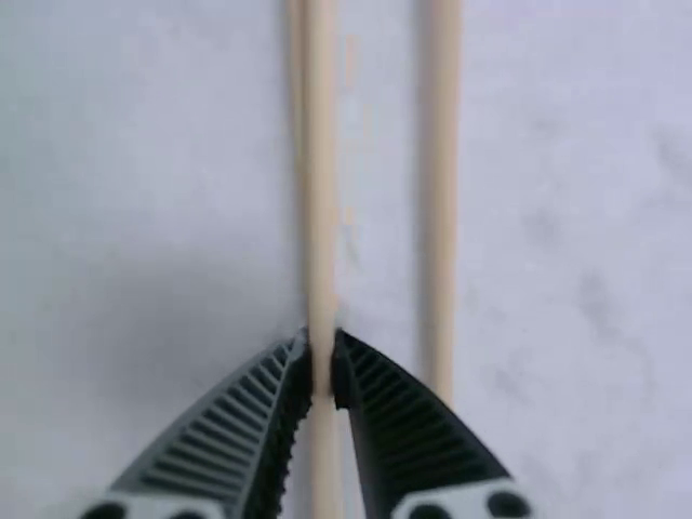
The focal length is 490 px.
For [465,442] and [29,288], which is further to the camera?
[29,288]

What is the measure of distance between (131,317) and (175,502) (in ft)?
0.228

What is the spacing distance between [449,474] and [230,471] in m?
0.038

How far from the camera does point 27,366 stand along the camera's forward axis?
0.467 feet

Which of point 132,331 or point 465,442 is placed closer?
point 465,442

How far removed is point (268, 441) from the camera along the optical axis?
0.308ft

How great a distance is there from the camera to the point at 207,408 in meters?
0.099

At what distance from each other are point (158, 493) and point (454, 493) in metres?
0.049

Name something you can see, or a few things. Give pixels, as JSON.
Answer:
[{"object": "pinched stick", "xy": [322, 163]}]

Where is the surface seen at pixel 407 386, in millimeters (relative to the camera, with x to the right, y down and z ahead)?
(16, 29, 108)

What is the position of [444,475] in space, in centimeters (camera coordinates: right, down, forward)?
(1.9, 3.9, 8.7)

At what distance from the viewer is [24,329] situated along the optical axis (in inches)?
5.41

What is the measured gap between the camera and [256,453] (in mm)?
91

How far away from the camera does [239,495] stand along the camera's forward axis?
0.271ft

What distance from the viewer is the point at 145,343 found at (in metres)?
0.140

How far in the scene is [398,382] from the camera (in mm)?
109

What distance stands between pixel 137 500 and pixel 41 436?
0.097m
